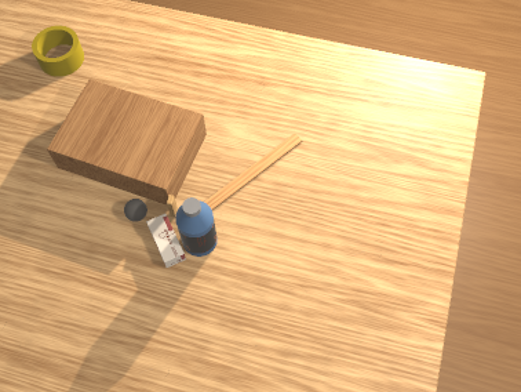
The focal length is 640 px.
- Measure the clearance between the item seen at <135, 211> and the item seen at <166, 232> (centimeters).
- 1.4 cm
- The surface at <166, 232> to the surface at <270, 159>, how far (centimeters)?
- 25.5 cm
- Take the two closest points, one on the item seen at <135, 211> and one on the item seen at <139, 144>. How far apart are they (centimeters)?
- 1.7 cm
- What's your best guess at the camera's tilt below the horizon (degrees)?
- 63 degrees
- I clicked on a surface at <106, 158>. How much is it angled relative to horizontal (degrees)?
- 0 degrees
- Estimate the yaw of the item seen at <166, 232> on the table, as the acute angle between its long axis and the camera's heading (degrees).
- 24 degrees
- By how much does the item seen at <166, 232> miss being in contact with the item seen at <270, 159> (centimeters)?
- 4.5 cm
